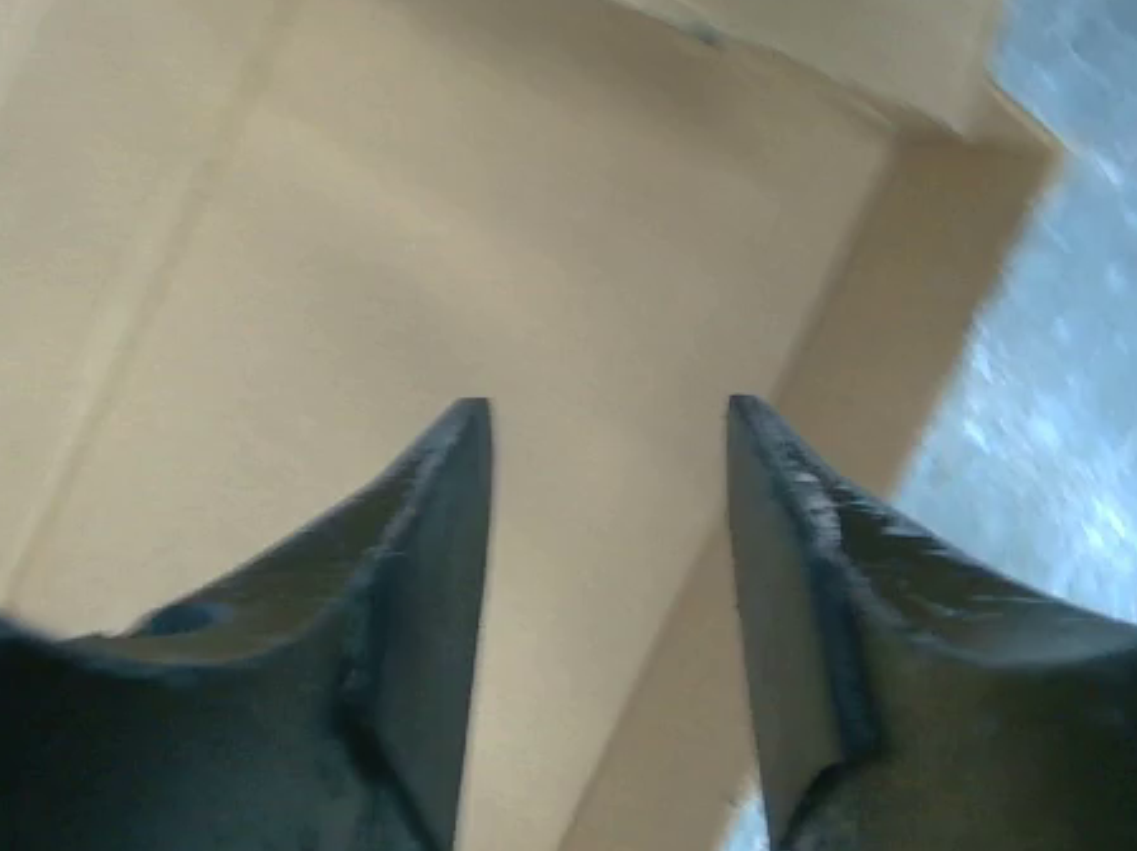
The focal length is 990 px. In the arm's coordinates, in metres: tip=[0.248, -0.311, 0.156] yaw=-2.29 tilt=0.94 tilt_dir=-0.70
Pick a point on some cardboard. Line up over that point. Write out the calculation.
Cardboard: pixel (251, 117)
Spot straight below the gripper: (617, 387)
Offset right in the picture ≈ -0.107 m
Offset up in the picture ≈ 0.080 m
Picture right, in the arm's axes = (cos(yaw), sin(yaw)) = (cos(-2.29), sin(-2.29)) = (-0.659, -0.752)
Picture up, in the arm's axes = (-sin(yaw), cos(yaw)) = (0.752, -0.659)
Move = offset right × picture right + offset up × picture up = -0.107 × (-0.659, -0.752) + 0.080 × (0.752, -0.659) = (0.131, 0.028) m
Target = tip + move = (0.248, -0.311) + (0.131, 0.028) = (0.379, -0.283) m
Distance to move = √(0.131² + 0.028²) = 0.134 m
Lined up already (within 0.02 m)? 0.134 ≥ 0.02, so no
